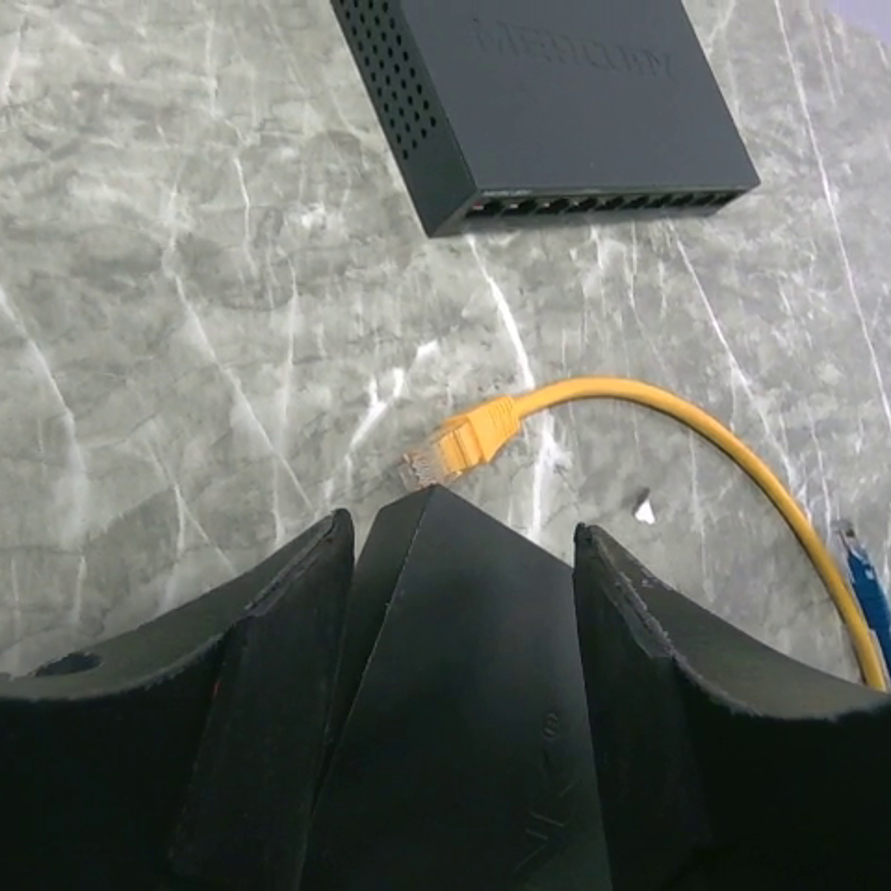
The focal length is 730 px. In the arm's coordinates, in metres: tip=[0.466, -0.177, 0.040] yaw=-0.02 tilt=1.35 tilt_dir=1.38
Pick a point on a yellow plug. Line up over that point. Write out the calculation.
Yellow plug: pixel (472, 437)
Where the gripper would land: (464, 536)
Error right in the picture ~ 0.014 m
Error up in the picture ~ 0.032 m
Picture right, in the arm's axes = (cos(yaw), sin(yaw)) = (cos(-0.02), sin(-0.02)) = (1.000, -0.020)
Picture up, in the arm's axes = (-sin(yaw), cos(yaw)) = (0.020, 1.000)
Move = error right * picture right + error up * picture up = 0.014 * (1.000, -0.020) + 0.032 * (0.020, 1.000) = (0.015, 0.032) m
New position = tip + move = (0.466, -0.177) + (0.015, 0.032) = (0.481, -0.145) m
Distance to move = sqrt(0.015**2 + 0.032**2) = 0.035 m
Lined up before the move (within 0.02 m)? 0.035 >= 0.02, so no
